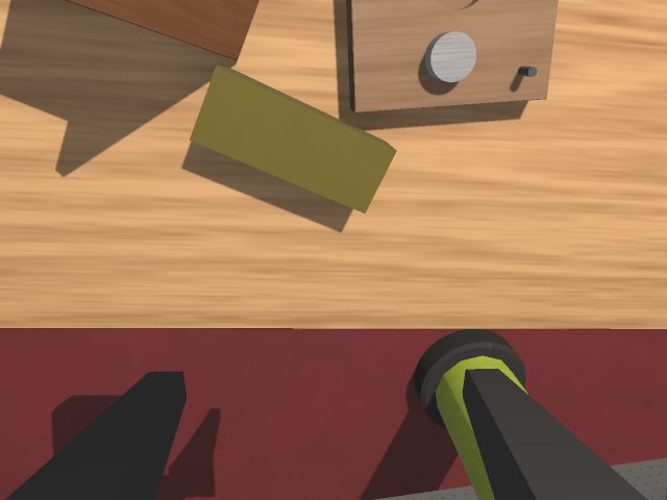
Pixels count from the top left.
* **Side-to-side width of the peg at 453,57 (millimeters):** 27
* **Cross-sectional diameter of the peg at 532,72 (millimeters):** 6
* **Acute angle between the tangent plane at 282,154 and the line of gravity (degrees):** 90
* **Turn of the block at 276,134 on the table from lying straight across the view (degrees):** 25
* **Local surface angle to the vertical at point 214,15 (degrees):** 28
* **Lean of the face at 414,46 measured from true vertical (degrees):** 90
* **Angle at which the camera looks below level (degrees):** 66
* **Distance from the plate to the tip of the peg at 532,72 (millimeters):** 13
